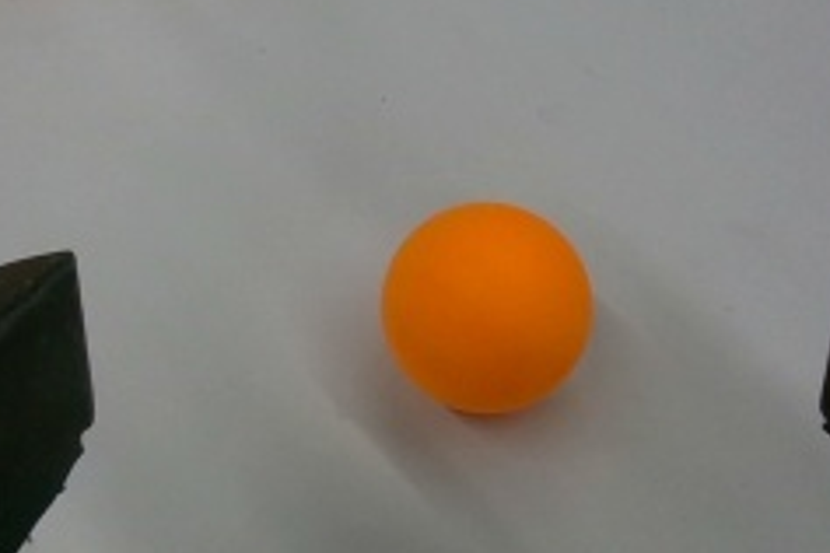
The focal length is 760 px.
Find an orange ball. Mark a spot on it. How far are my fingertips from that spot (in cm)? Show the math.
Where the fingertips would meet: at (451, 274), depth ≈ 11.2 cm
Orange ball: at (488, 292), depth ≈ 12.9 cm
Ahead = object depth - fingertip depth = 12.9 - 11.2 = 1.7 cm
Right of the fingertips ≈ 0.8 cm
Down from the fingertips ≈ 0.4 cm
Distance = sqrt(ahead^2 + right^2 + down^2) = sqrt(1.7^2 + 0.8^2 + 0.4^2) = 1.9 cm
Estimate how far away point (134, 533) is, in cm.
14.2
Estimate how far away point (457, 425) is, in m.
0.155
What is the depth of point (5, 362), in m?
0.063
